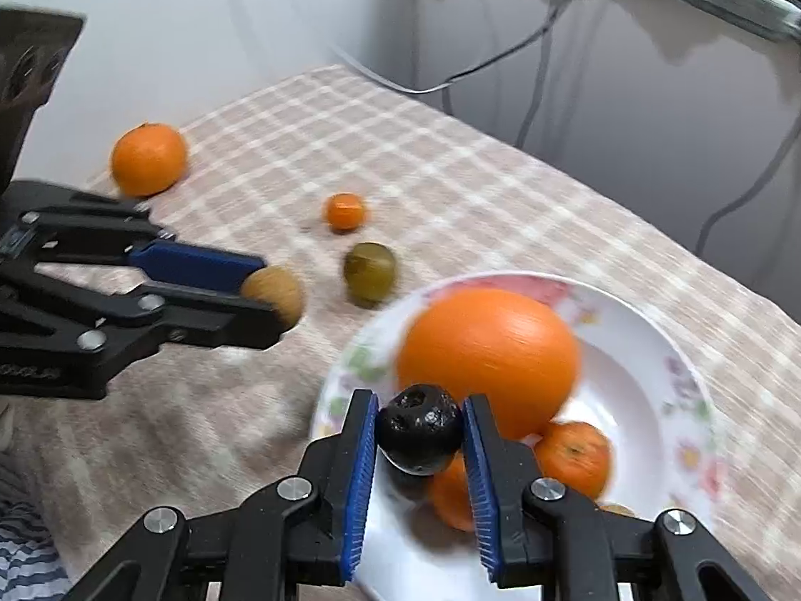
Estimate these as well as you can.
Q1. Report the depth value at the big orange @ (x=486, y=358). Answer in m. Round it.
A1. 0.15 meters.

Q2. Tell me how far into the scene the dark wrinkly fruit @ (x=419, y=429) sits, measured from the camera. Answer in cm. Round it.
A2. 11 centimeters.

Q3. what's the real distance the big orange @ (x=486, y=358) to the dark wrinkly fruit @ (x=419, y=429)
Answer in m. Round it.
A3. 0.05 meters.

